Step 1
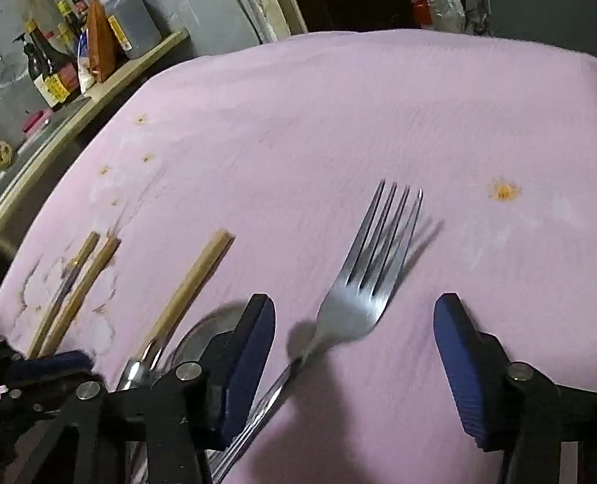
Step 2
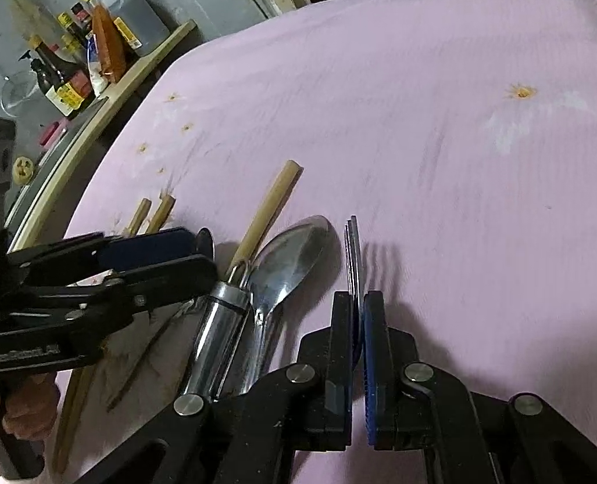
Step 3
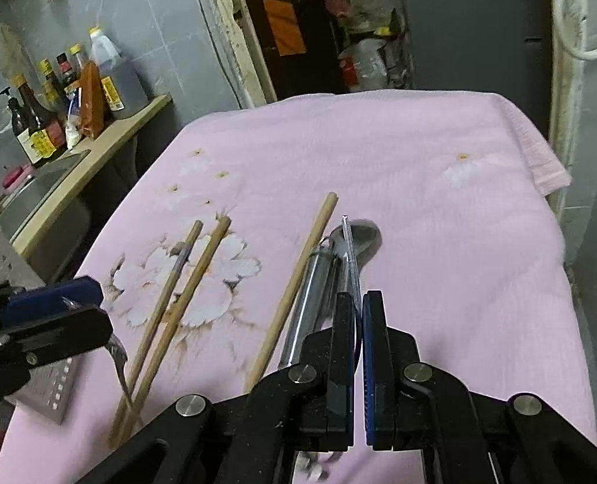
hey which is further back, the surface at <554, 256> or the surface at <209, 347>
That's the surface at <209, 347>.

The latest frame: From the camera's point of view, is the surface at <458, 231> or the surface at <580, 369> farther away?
The surface at <458, 231> is farther.

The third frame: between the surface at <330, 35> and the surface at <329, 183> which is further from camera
The surface at <330, 35> is deeper.

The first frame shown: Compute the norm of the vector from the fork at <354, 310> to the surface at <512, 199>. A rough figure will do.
Somewhere around 79 mm.

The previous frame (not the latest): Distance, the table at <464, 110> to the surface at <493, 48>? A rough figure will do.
Approximately 59 mm.

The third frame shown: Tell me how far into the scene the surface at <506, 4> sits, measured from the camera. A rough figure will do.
Looks like 719 mm.

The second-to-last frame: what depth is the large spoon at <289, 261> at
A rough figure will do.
Maybe 150 mm.

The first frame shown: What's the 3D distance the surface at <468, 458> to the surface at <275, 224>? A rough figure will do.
roughly 130 mm

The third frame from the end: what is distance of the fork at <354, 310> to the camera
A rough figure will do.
Roughly 130 mm.

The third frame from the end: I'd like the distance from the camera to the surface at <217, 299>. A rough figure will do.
Somewhere near 160 mm.

